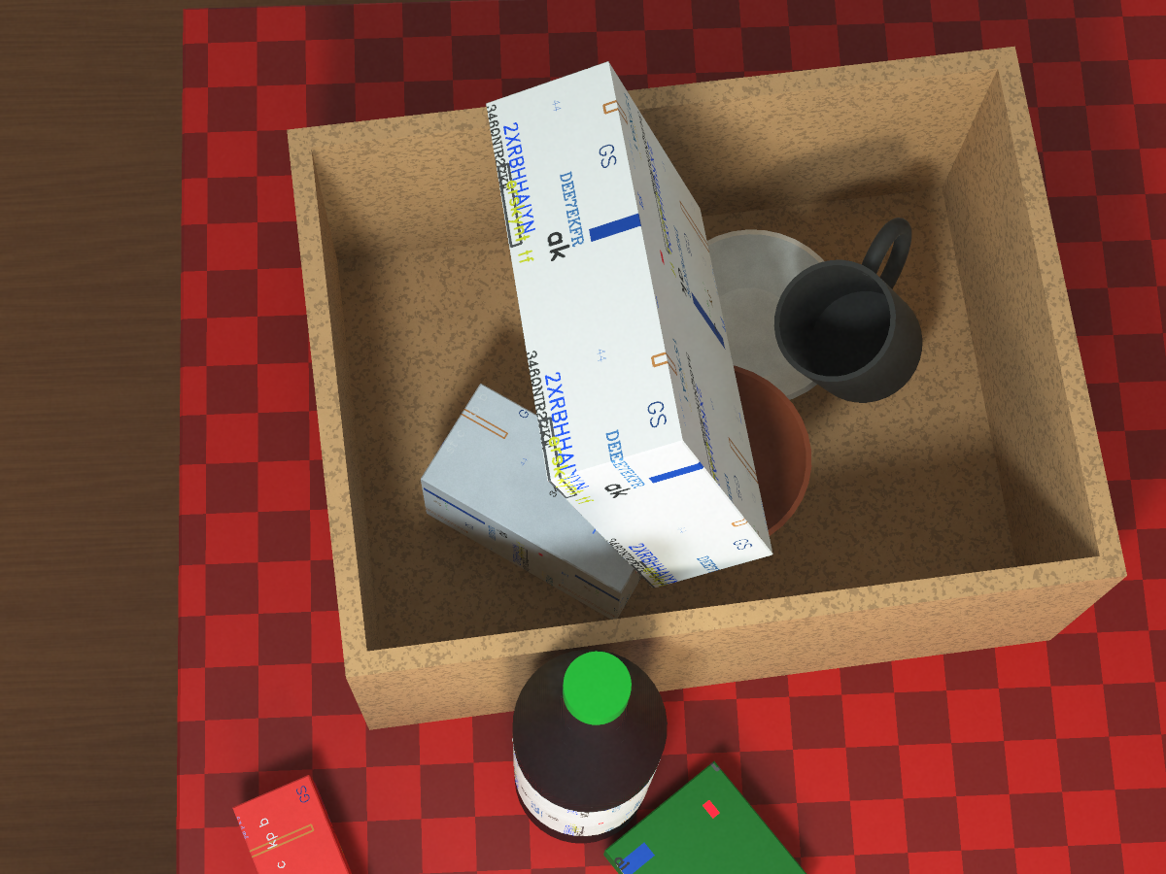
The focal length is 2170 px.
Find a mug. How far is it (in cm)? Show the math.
Position in the image: (852, 322)
Opposite edges: (774, 320), (909, 307)
Apparent size = √((909 - 774)² + (320 - 307)²) = 136 px
Actual size ≈ 7.5 cm
Depth = focal length · actual size / apparent size = 2170 · 7.5 / 136 = 119.7 cm
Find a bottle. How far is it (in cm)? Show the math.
Position in the image: (586, 744)
Opposite edges: (513, 746), (664, 746)
Apparent size = 664 - 513 = 151 px
Actual size ≈ 7.3 cm
Depth = focal length · actual size / apparent size = 2170 · 7.3 / 151 = 104.9 cm
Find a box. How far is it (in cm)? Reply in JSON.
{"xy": [521, 505], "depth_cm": 120.4}
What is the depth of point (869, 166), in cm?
129.9
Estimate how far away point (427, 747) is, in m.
1.246
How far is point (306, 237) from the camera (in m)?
1.151
